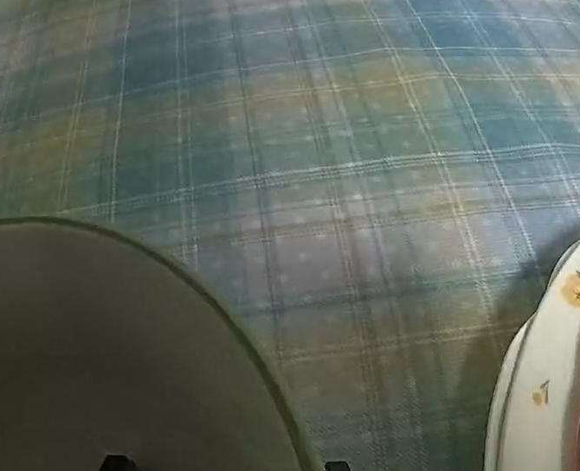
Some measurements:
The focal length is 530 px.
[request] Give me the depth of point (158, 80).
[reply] 10.3 in
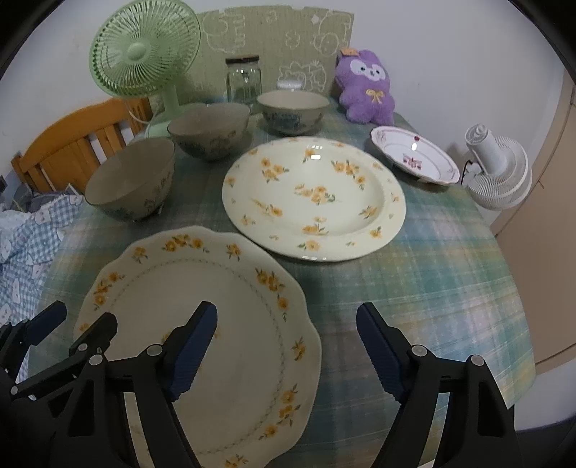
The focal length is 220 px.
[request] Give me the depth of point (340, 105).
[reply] 18.8 in
